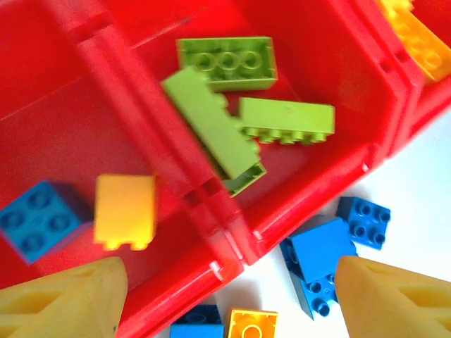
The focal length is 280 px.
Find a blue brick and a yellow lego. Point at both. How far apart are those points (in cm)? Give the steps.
Blue brick: at (313, 249), depth ≈ 18.0 cm
Yellow lego: at (124, 220), depth ≈ 15.8 cm
Difference in the image plane ≈ 11.8 cm
Depth difference = 18.0 - 15.8 = 2.2 cm
Straight-line distance = √(difference in the image plane² + depth difference²) = √(11.8² + 2.2²) = 12.0 cm
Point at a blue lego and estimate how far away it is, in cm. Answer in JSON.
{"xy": [367, 218], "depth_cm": 19.9}
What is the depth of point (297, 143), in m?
0.213
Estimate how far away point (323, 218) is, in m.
0.196
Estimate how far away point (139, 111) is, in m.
0.123
